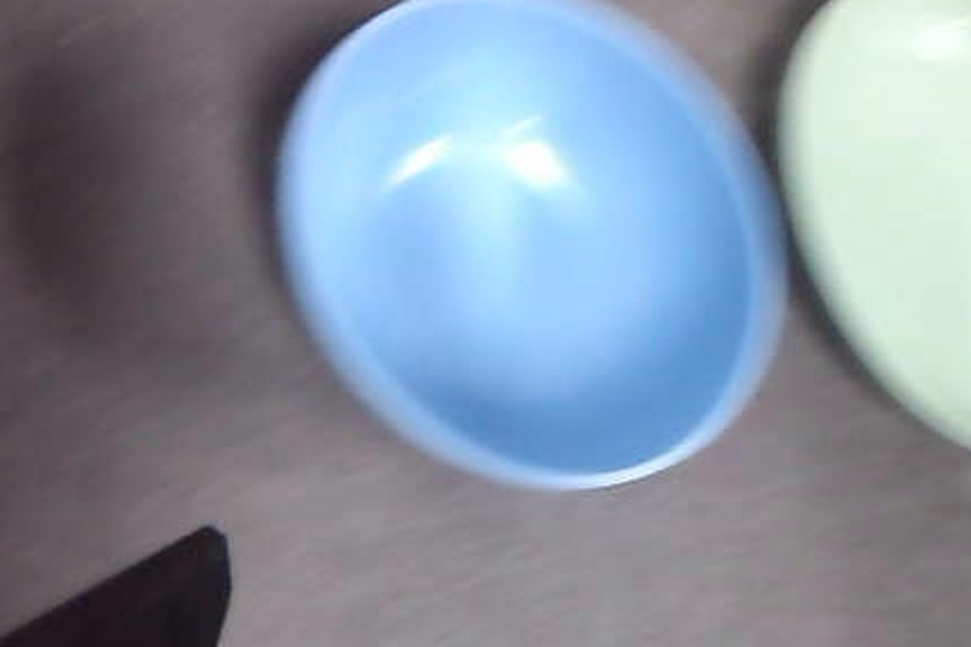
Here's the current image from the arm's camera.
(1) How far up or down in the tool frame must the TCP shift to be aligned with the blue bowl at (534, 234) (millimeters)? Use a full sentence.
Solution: The up/down offset of the blue bowl at (534, 234) from the tool axis, in the end effector's frame, is 21 millimeters down.
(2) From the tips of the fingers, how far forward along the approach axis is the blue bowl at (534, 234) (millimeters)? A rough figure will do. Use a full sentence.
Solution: The forward distance from the fingertips along the approach axis to the blue bowl is 201 millimeters.
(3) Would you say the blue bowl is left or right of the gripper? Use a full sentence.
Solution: With the gripper as reference, the blue bowl sits to the left.
